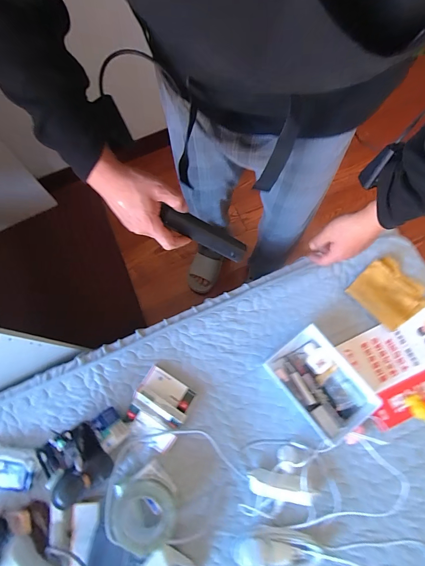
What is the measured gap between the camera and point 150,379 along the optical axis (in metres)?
0.71

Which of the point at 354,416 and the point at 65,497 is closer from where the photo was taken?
the point at 65,497

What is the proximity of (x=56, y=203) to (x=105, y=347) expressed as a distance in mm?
908

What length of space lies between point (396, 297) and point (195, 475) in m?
0.63

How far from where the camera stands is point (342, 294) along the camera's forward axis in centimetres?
76.3

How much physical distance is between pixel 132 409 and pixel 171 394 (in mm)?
97

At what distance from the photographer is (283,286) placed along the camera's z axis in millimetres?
771

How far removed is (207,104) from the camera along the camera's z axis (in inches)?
18.67

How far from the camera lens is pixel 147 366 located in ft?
2.46

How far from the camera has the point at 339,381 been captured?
2.310 ft

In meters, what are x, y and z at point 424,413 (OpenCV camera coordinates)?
(0.466, 0.287, 0.680)

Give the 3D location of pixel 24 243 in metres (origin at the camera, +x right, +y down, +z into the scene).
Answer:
(-0.777, -0.165, 1.278)

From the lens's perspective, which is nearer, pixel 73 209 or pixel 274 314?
pixel 274 314

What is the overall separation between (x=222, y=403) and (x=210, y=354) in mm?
116

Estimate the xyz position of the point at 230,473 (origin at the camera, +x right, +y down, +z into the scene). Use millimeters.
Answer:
(40, 426, 690)

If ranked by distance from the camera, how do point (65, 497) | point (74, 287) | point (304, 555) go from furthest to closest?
point (74, 287)
point (304, 555)
point (65, 497)

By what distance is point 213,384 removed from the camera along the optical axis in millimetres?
734

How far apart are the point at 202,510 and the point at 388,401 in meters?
0.48

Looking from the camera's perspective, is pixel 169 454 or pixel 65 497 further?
pixel 169 454

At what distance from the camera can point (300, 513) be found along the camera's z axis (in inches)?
25.49

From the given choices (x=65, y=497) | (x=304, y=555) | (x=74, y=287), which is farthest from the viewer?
(x=74, y=287)

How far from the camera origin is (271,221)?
2.671 feet

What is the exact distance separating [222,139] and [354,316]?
0.51 metres
